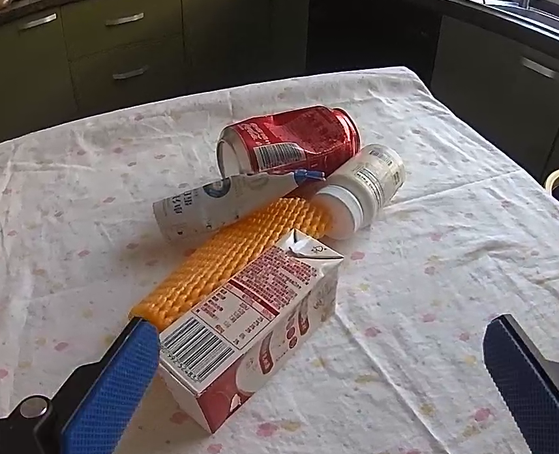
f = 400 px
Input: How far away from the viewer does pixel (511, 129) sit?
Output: 0.848 m
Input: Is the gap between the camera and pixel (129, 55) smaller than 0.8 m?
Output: nope
